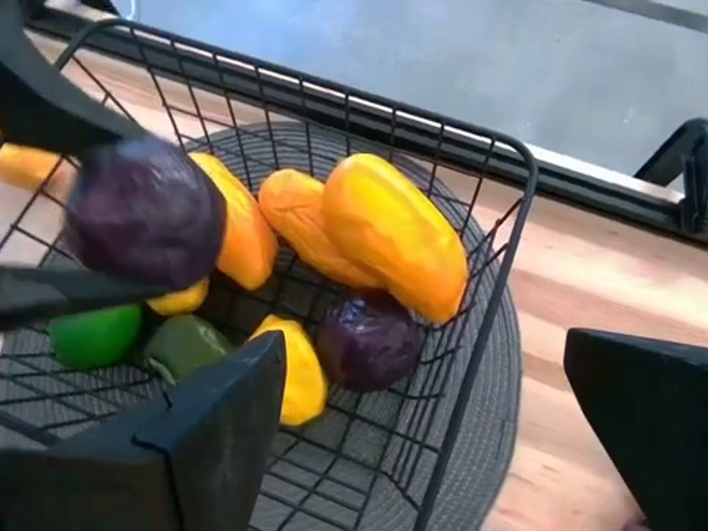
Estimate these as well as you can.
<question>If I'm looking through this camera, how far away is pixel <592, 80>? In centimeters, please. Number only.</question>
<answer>138.3</answer>
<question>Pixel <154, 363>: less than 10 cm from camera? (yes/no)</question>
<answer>No.</answer>
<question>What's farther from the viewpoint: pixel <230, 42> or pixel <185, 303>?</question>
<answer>pixel <230, 42></answer>
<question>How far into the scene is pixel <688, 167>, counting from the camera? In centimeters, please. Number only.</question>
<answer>34.6</answer>
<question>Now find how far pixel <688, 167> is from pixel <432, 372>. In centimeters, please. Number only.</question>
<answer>25.0</answer>
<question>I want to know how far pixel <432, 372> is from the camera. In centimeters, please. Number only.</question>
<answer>33.2</answer>
